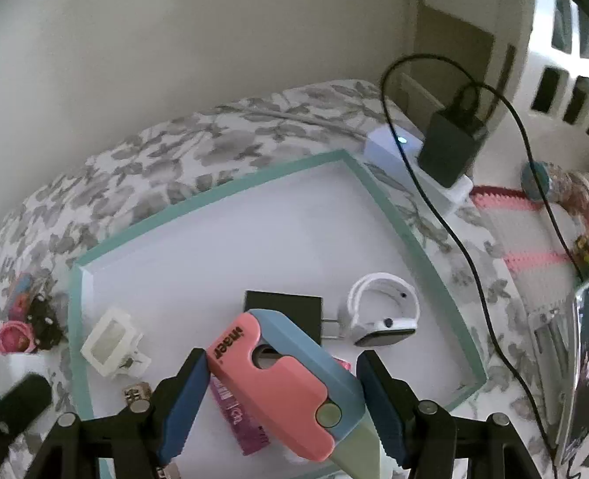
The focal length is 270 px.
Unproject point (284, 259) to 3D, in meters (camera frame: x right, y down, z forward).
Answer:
(-0.008, 0.017, 0.221)

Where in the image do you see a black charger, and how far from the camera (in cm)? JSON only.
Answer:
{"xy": [451, 144], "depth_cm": 18.9}

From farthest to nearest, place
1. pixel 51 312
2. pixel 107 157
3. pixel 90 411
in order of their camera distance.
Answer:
1. pixel 107 157
2. pixel 51 312
3. pixel 90 411

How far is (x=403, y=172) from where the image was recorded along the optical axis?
0.25 metres

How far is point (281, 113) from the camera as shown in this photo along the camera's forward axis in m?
0.34

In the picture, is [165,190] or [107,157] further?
[107,157]

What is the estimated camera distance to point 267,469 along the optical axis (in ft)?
0.44

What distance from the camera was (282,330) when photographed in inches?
4.39

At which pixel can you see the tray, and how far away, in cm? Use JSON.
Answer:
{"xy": [212, 195], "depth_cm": 23.8}

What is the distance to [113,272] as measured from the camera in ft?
0.74

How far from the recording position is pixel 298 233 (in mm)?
234

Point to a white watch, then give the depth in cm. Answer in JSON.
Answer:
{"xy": [383, 310], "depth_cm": 19.3}

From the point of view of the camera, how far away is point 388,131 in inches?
10.60

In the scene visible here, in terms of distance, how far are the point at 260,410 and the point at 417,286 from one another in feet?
0.52

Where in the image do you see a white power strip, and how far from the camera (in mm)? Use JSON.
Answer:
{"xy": [412, 155], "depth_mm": 248}

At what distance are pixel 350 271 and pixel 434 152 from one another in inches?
5.25

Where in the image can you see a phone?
(583, 367)

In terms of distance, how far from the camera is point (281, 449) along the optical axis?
14.2cm

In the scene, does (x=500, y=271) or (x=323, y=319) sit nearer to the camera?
(x=323, y=319)

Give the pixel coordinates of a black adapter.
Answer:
[288,305]

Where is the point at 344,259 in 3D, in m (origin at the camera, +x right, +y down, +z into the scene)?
(0.041, 0.016, 0.218)

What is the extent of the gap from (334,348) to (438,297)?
89 mm

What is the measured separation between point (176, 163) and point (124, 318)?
20.9 cm
